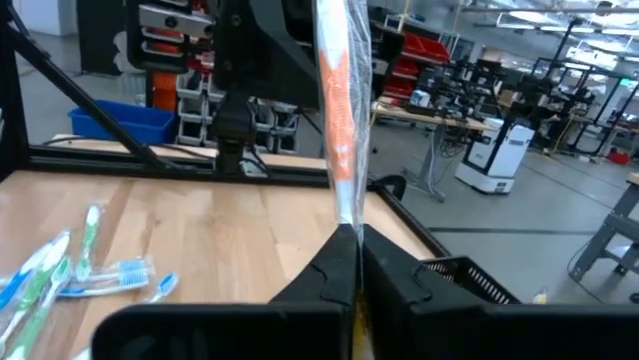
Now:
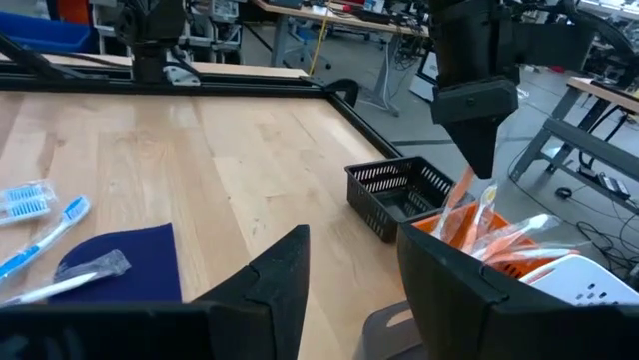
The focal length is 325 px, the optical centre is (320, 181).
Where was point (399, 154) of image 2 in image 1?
[445, 251]
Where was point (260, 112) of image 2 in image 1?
[316, 202]
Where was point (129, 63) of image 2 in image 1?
[212, 155]
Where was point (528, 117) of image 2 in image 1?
[587, 210]
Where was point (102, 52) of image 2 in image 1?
[180, 134]
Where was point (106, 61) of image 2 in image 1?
[195, 153]
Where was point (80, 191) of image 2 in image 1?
[171, 267]
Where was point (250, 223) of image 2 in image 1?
hidden
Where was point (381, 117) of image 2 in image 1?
[426, 202]
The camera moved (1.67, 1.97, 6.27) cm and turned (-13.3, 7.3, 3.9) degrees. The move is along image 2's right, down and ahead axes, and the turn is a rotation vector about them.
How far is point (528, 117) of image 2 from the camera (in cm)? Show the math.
Match in image 1: (587, 210)
Lens distortion: small
With the camera's turn undone = (587, 210) rotated by (13.3, -7.3, -3.9) degrees = (525, 119)
Shift in x = 525 - 528 = -3 px, too small to triangulate
Estimated depth ≈ 381.0 cm
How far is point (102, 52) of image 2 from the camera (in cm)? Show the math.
Match in image 1: (180, 134)
Lens distortion: small
With the camera's turn undone = (180, 134) rotated by (13.3, -7.3, -3.9) degrees = (111, 59)
Shift in x = 111 - 102 = 9 px, too small to triangulate
Estimated depth ≈ 183.8 cm
